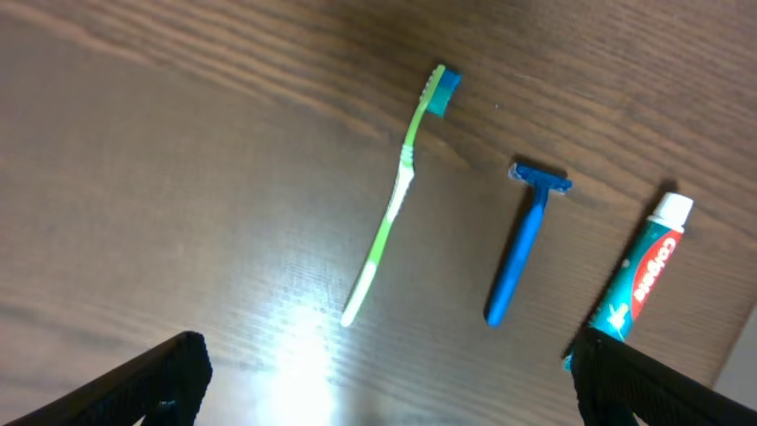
Q: Annotating this image, I draw a line starting at the gripper and ending at the red-and-teal toothpaste tube. Does it head left or right?
A) left
B) right
A: B)
Q: Suppose I mirror this picture across its vertical axis. Would the red-and-teal toothpaste tube then appear on the right or left?
A) right
B) left
A: B)
